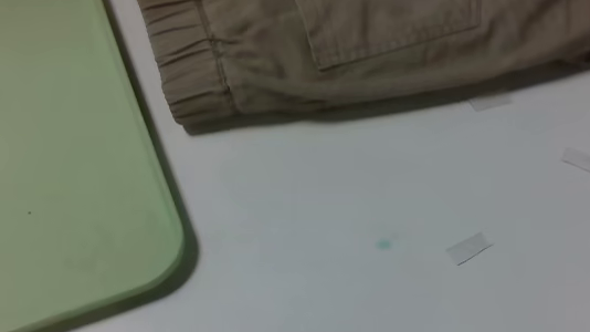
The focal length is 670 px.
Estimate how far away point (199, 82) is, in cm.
45.2
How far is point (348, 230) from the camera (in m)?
0.430
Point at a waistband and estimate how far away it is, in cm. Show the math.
Location: (188, 59)
Edges: (154, 53), (212, 35)
Span in pixels = √((212 − 154)² + (53 − 35)²) = 61 px
Actual span ≈ 4.1 cm
Distance from the camera = focal length × actual span ÷ span in pixels = 670 × 4.1 ÷ 61 = 45.0 cm
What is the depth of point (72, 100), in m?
0.479
